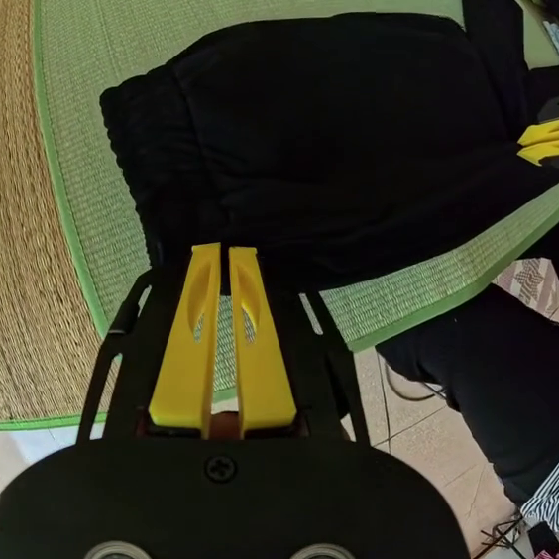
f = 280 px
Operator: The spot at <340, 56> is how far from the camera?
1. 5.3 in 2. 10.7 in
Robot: 2
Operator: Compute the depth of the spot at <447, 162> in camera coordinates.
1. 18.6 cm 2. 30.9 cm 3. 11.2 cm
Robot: 2
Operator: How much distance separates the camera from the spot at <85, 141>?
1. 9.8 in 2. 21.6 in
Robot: 1
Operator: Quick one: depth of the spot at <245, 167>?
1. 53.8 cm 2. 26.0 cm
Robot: 2
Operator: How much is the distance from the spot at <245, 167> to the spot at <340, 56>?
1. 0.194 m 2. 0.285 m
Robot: 1
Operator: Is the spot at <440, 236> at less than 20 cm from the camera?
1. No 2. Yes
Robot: 1
